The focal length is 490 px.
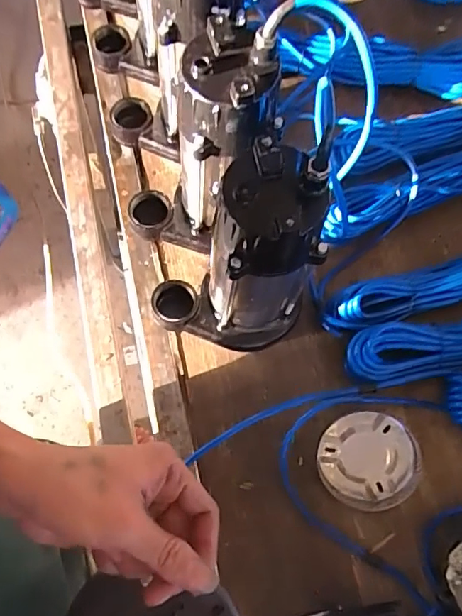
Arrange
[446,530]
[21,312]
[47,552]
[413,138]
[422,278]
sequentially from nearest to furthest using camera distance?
[47,552] → [446,530] → [422,278] → [413,138] → [21,312]

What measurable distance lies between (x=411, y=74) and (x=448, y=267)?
305 millimetres

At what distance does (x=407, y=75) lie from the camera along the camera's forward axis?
758 millimetres

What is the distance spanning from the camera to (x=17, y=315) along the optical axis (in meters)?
1.45

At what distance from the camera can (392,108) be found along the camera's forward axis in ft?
2.62

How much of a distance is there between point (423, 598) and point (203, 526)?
1.225 feet

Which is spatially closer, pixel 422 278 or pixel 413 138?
pixel 422 278

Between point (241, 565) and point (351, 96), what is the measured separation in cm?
67.7

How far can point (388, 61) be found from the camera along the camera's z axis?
752 millimetres

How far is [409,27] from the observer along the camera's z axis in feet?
2.99

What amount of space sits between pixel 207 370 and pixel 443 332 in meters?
0.28

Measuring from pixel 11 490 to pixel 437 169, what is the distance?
2.160 feet

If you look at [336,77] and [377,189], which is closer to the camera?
[377,189]

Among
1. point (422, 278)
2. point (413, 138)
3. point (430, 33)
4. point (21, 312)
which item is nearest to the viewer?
point (422, 278)

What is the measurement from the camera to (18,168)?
65.89 inches

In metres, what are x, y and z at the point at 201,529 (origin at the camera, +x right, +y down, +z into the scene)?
(-0.019, 0.136, 0.286)

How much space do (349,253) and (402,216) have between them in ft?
0.27

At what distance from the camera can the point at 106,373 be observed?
0.59 meters

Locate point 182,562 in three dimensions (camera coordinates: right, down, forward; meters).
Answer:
(-0.028, 0.144, 0.262)

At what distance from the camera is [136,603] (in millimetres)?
286

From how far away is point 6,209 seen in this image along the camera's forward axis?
150.7 cm

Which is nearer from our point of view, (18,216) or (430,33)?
(430,33)

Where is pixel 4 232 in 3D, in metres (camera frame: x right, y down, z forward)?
(-0.746, -0.244, 1.561)
